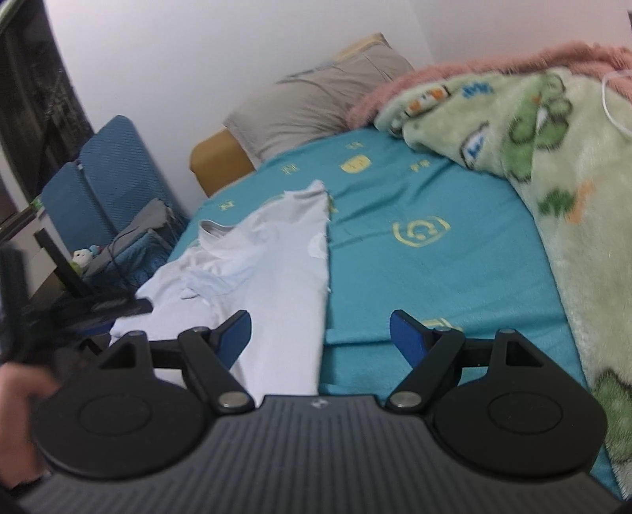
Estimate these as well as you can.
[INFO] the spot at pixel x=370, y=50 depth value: 88.7 cm
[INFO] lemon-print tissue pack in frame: false
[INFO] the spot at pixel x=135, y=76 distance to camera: 92.6 cm
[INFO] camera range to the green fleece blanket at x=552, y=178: 22.9 cm
